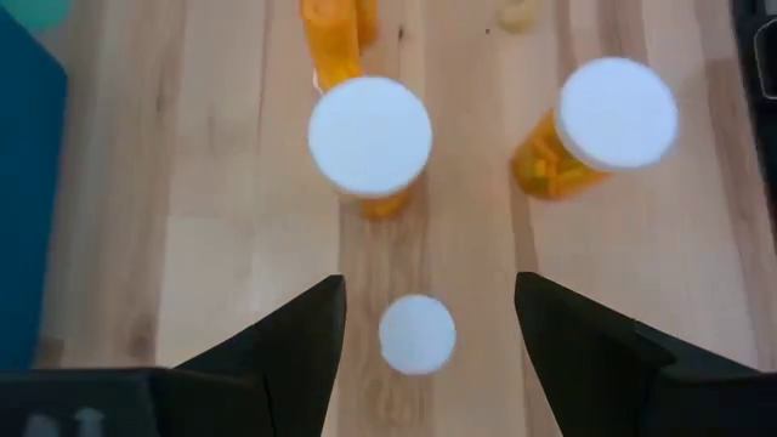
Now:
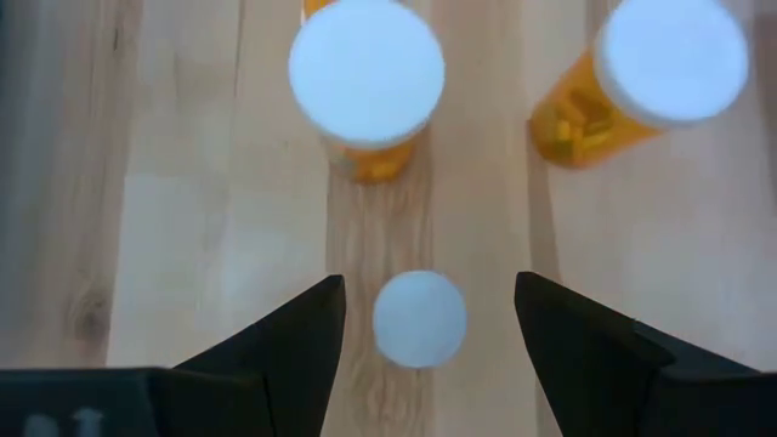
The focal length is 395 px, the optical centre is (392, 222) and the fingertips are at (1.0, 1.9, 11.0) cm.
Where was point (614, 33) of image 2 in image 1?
[569, 97]
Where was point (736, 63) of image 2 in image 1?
[667, 119]
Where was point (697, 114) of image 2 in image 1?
[637, 161]
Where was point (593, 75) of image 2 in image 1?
[554, 129]
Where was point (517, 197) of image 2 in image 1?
[503, 225]
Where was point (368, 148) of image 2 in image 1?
[372, 197]
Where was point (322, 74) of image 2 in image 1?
[335, 141]
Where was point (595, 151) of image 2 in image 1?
[568, 185]
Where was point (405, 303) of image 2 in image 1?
[405, 320]
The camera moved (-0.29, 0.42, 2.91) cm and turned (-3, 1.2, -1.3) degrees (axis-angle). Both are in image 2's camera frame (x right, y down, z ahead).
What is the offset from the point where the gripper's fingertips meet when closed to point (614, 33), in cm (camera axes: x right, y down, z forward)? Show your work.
Match in image 1: (569, 97)
Lens distortion: small
Corrected for the turn = (569, 97) rotated by (3, -1.2, 1.3) degrees = (565, 79)
Shift in x = 565 - 614 = -49 px
Pixels from centre = 565 - 392 = 173 px
Depth = (focal length * move right - pixels from centre * move ahead) / shift = (395 * (-0.29) - 173 * 2.91) / (-49) = (-114.55 - 503.43) / (-49) = -617.98 / (-49) = 12.6 cm
Right of the camera = (x - centre x) * depth / focal length = (614 - 392) * 12.6 / 395 = 7.1 cm
Down from the camera = (y - centre y) * depth / focal length = (33 - 222) * 12.6 / 395 = -6.0 cm
Offset = (right, down, depth) - fingertips = (7.1, -6.0, 12.6) - (1.0, 1.9, 11.0) = (6.1, -7.9, 1.6) cm
Between the fingers? no
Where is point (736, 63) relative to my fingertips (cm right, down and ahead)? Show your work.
Match in image 1: (667, 119)
Lens distortion: small
Corrected for the turn = (667, 119) rotated by (3, -1.2, 1.3) degrees = (661, 104)
Shift in x = 661 - 736 = -75 px
Pixels from centre = 661 - 392 = 269 px
Depth = (focal length * move right - pixels from centre * move ahead) / shift = (395 * (-0.29) - 269 * 2.91) / (-75) = (-114.55 - 782.79) / (-75) = -897.34 / (-75) = 12.0 cm
Right of the camera ≈ 10.6 cm
Down from the camera ≈ -4.9 cm
Offset = (right, down, depth) - fingertips = (10.6, -4.9, 12.0) - (1.0, 1.9, 11.0) = (9.6, -6.8, 1.0) cm
Between the fingers? no
